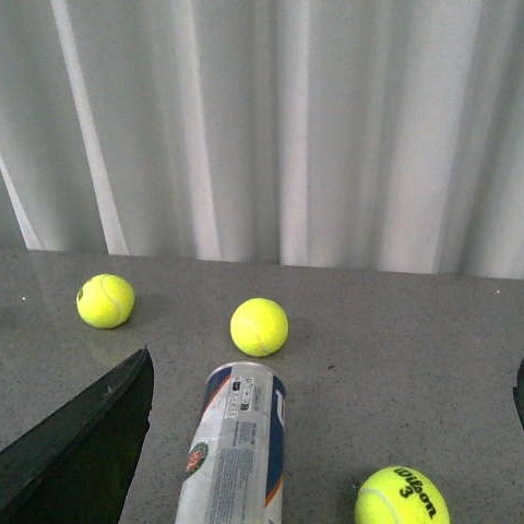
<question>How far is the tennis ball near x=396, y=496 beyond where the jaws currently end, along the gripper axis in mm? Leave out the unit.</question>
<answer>112</answer>
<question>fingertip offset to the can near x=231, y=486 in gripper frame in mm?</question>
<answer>51 left, 220 down and 113 forward</answer>
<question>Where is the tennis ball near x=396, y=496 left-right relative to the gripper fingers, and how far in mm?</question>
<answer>68 right</answer>
